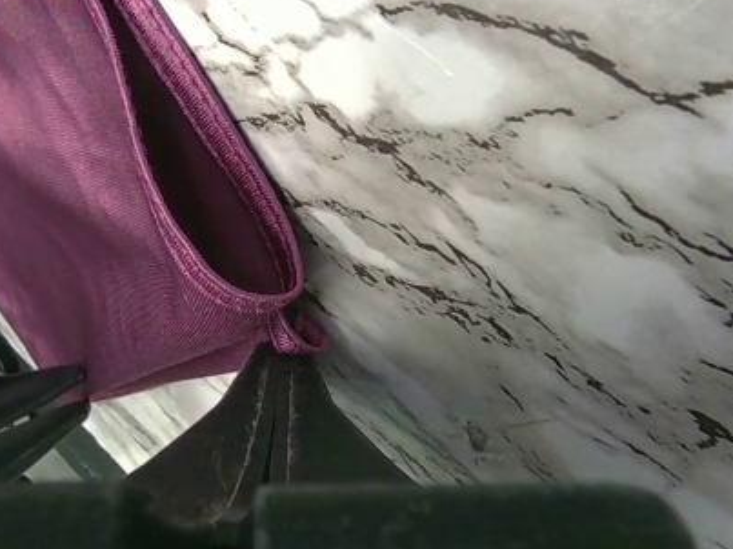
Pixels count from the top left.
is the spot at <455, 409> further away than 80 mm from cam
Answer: yes
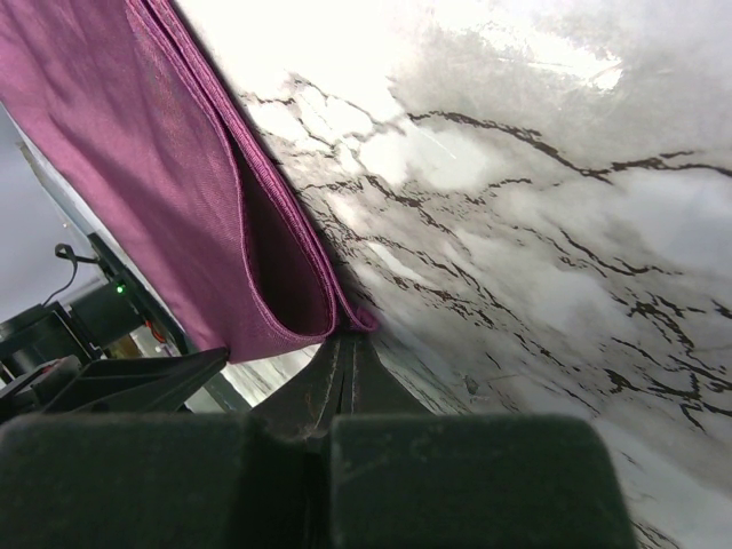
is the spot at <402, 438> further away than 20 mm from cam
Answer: yes
